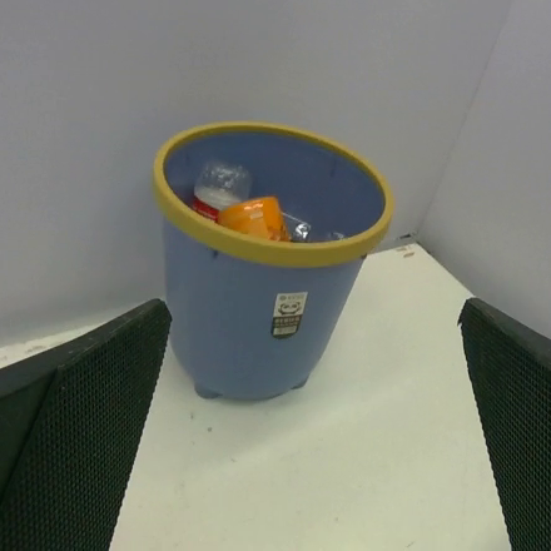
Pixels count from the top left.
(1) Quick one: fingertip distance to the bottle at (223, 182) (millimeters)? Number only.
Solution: 424
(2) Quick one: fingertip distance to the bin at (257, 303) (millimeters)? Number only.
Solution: 319
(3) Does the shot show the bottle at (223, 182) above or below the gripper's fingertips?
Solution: above
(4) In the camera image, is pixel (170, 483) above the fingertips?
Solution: no
